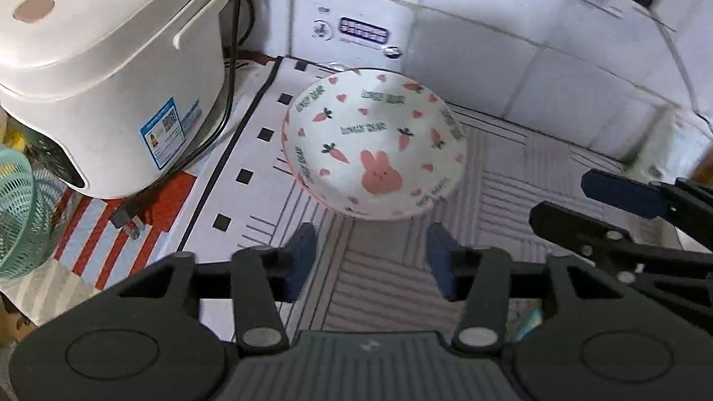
Holding the camera still, in which sideways direction must the white rice cooker seen at <101, 49> be moved to be centred in the image?
Answer:
right
Should the round plate seen at <372, 144> go down or up in the frame in order to reach the white rice cooker seen at <101, 49>?
Answer:
up
The white rice cooker seen at <101, 49> is where the round plate seen at <372, 144> has to end up. Which way does it move, left or right?
Answer:
left
Is the white rice cooker seen at <101, 49> closer to the camera or farther from it than the round plate seen at <372, 144>?
Answer:
closer
Does the round plate seen at <372, 144> have a width below 4 inches? Reply YES or NO.
Answer:
NO
